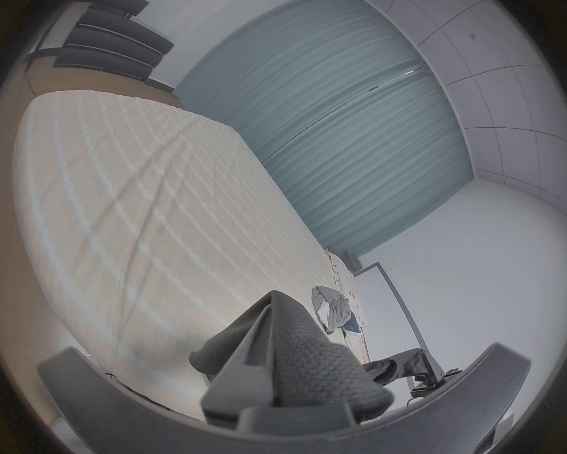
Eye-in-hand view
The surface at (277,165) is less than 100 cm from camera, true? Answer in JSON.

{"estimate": false}

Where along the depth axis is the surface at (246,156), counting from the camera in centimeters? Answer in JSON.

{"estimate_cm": 106.6}

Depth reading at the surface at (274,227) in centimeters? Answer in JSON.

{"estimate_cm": 79.7}

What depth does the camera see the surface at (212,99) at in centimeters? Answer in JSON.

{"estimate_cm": 138.5}

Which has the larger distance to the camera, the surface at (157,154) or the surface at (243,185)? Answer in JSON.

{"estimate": "surface at (243,185)"}

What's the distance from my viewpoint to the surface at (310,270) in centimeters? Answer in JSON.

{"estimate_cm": 91.0}

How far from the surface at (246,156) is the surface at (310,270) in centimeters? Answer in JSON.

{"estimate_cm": 91.2}

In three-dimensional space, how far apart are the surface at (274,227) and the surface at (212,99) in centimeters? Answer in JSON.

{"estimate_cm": 180.4}

